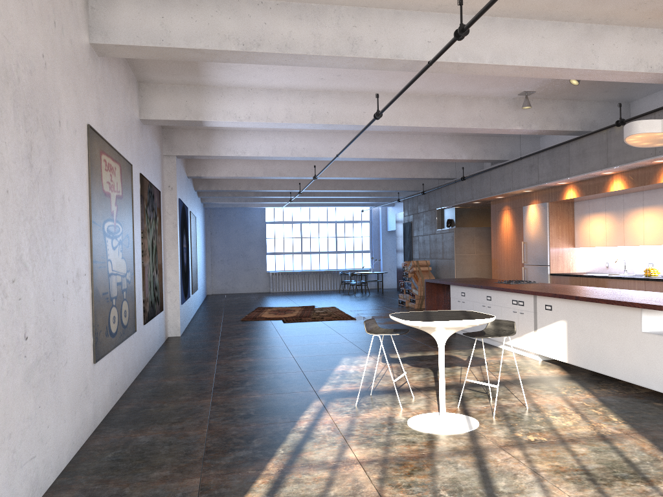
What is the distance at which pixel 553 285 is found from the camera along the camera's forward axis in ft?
28.4

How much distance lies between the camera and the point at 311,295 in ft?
71.2

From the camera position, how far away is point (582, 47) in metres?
6.26

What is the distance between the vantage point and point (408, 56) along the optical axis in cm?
584

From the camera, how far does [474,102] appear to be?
29.9 feet

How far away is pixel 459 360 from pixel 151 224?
511cm

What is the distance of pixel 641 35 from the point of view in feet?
21.1

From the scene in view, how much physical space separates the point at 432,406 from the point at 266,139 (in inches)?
287

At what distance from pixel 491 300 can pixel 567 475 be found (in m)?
5.36

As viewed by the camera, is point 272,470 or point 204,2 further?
point 204,2

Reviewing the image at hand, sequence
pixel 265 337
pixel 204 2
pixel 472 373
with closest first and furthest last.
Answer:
pixel 204 2 < pixel 472 373 < pixel 265 337

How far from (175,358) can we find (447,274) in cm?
845

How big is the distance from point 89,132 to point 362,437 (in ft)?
11.6

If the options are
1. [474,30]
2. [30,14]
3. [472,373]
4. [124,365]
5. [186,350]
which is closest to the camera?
[30,14]

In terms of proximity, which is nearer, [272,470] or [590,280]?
[272,470]

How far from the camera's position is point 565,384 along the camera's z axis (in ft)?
20.9

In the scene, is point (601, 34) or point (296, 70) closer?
point (601, 34)

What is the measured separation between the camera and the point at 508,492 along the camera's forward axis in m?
3.55

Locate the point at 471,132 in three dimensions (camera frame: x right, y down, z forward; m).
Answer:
(1.90, -2.12, 9.43)

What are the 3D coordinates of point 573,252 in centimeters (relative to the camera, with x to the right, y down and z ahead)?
(431, -18, 1134)

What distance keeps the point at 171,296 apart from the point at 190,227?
3735 millimetres

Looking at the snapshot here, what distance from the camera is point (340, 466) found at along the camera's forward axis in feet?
13.3

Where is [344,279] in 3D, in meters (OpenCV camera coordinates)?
(-0.51, 0.79, 24.73)
